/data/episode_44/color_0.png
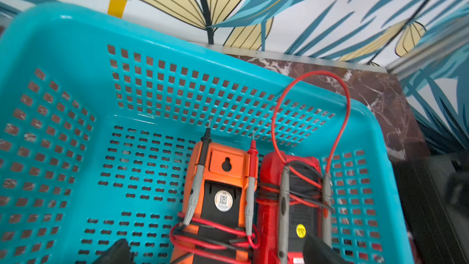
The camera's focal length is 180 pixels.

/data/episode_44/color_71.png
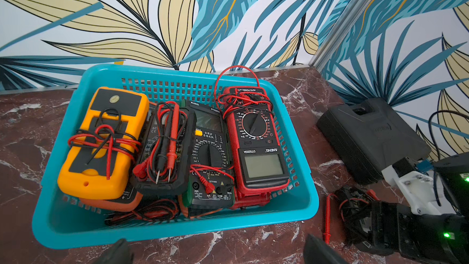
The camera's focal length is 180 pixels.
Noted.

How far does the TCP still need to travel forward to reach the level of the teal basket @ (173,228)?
about 8.1 cm
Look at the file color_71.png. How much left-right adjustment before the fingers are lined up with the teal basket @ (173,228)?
left by 5.1 cm
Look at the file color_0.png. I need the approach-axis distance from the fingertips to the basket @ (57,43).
about 9.5 cm
